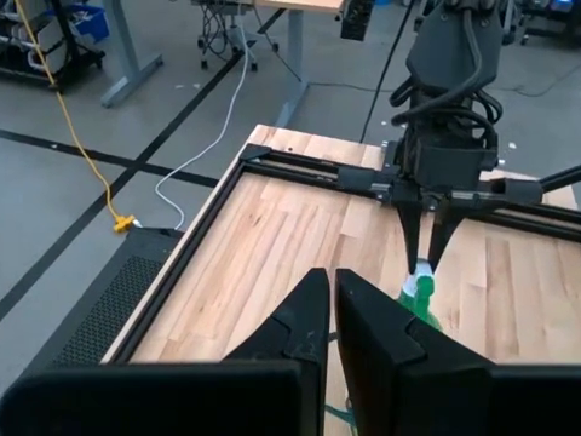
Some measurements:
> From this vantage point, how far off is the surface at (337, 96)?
Around 2.793 m.
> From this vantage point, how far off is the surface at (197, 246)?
Around 0.750 m.
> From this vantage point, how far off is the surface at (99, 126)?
Around 2.515 m.
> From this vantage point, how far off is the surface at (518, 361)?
Around 0.594 m.
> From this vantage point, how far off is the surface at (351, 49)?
Around 3.321 m.
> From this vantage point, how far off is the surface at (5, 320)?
Around 1.578 m.
